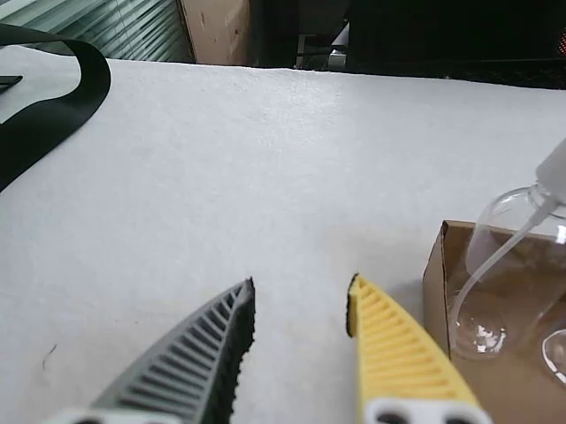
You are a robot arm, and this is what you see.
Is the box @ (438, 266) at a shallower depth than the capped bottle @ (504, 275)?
No.

